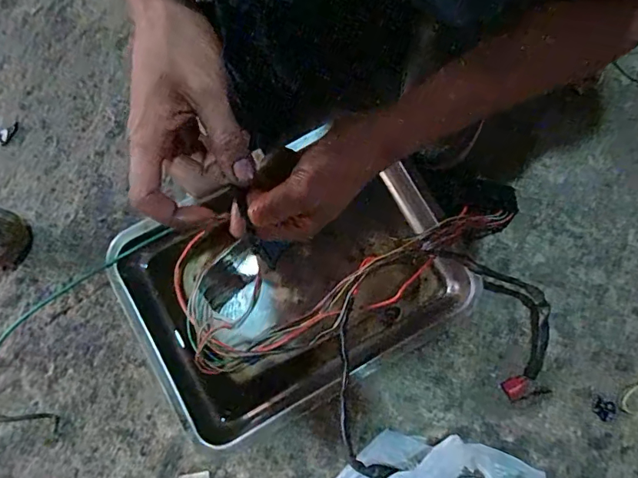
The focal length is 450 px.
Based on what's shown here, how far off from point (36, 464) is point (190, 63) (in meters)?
0.47

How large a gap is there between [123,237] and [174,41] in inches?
10.49

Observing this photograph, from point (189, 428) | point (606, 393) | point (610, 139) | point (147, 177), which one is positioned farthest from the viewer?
point (610, 139)

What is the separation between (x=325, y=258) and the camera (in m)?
0.54

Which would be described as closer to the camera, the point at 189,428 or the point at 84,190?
the point at 189,428

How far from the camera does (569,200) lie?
1.820ft

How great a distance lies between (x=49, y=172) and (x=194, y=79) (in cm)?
36.6

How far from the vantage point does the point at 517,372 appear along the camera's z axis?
0.52m

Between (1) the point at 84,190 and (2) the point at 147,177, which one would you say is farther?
(1) the point at 84,190

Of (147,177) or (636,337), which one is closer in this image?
(147,177)

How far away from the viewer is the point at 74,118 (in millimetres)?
572

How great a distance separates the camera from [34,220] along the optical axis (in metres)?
0.55

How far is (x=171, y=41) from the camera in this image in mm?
289

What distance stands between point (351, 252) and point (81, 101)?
394mm

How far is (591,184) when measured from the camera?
0.56 metres

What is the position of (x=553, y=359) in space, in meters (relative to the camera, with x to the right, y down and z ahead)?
(0.272, 0.140, 0.526)

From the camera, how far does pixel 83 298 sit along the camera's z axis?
53.2cm

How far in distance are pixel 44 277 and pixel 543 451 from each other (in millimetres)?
603

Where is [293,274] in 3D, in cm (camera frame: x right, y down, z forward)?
(-3.0, 4.2, 53.5)

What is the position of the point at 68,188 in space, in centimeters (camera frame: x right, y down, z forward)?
(-30.8, -6.2, 55.5)

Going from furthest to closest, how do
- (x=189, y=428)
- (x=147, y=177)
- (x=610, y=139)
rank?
(x=610, y=139)
(x=189, y=428)
(x=147, y=177)

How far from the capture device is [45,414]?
1.650ft

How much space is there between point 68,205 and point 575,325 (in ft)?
2.04
